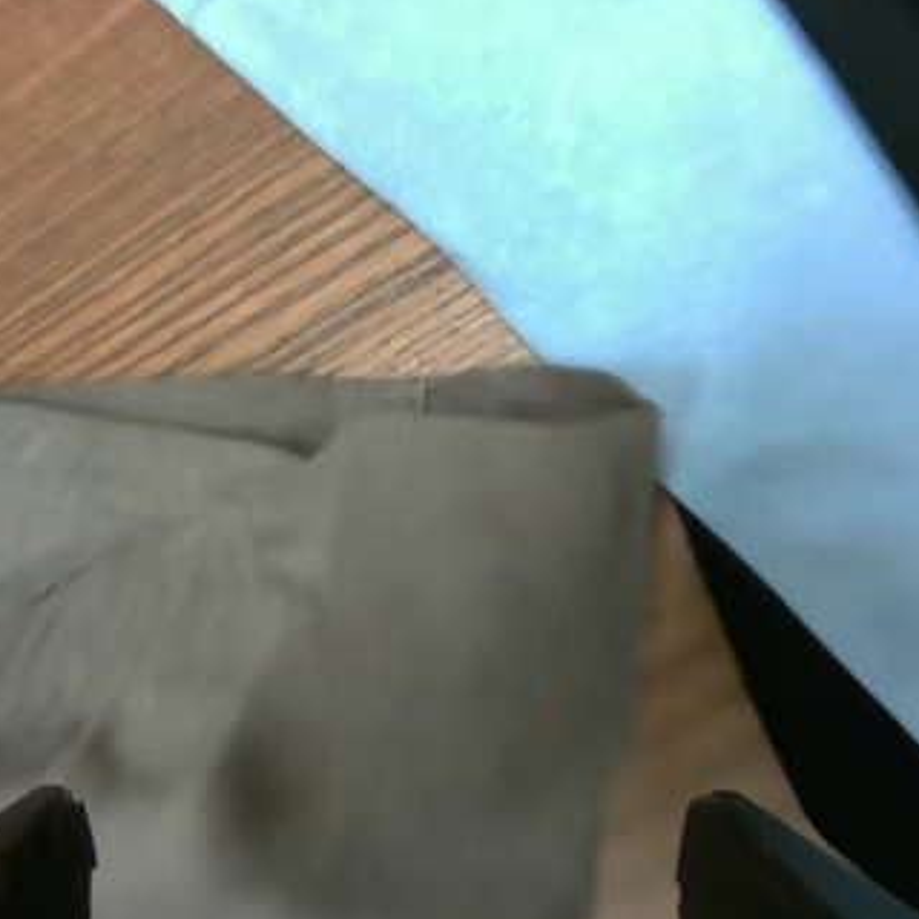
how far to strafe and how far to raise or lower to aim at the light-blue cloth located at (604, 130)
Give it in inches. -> right 1.5 in, up 2.4 in
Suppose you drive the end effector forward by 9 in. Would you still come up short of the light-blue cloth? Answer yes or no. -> no
